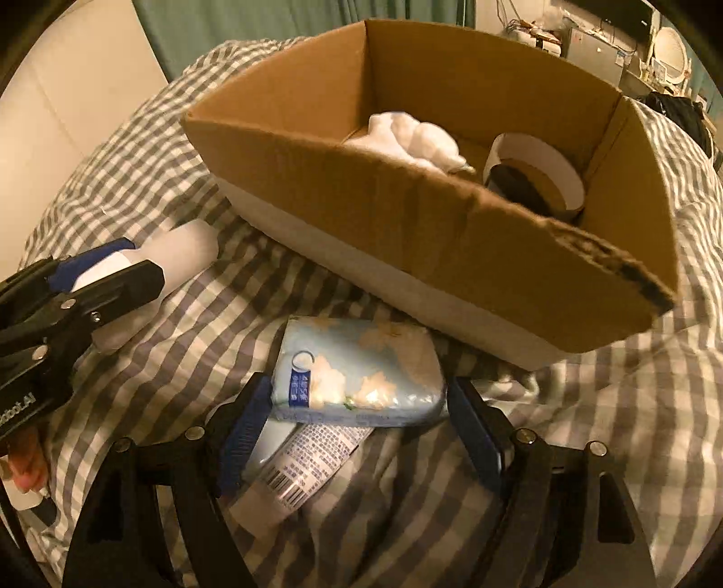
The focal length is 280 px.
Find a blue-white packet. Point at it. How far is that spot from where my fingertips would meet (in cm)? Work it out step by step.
Where the fingertips would meet: at (361, 380), depth ≈ 12.9 cm
Blue-white packet: at (350, 372), depth ≈ 11.2 cm
Ahead = object depth − fingertip depth = 11.2 − 12.9 = -1.7 cm
Right of the fingertips ≈ -0.5 cm
Down from the fingertips ≈ -0.8 cm
Straight-line distance = √(ahead² + right² + down²) = √((-1.7)² + (-0.5)² + (-0.8)²) = 1.9 cm
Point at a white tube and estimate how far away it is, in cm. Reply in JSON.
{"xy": [317, 450], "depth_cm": 10.9}
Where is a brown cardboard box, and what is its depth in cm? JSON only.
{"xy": [533, 291], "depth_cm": 6.5}
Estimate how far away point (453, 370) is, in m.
0.14
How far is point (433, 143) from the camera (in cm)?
14.9
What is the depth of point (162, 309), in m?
0.13
